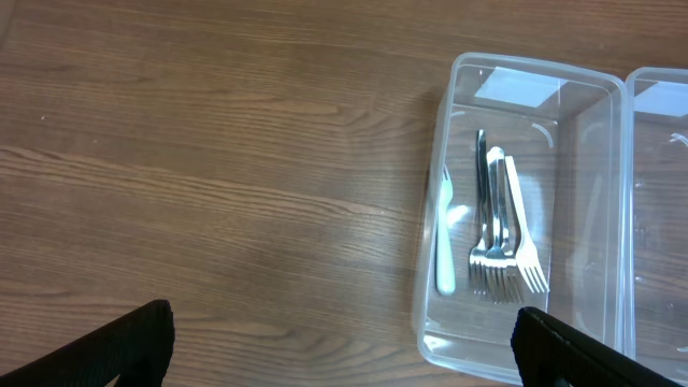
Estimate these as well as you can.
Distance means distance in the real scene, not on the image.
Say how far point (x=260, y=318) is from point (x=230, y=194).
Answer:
Roughly 15.6 centimeters
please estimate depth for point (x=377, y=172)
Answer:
Roughly 44.5 centimeters
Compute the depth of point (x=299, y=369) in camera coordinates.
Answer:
Roughly 40.1 centimeters
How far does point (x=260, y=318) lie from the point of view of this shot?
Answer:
Roughly 41.1 centimeters
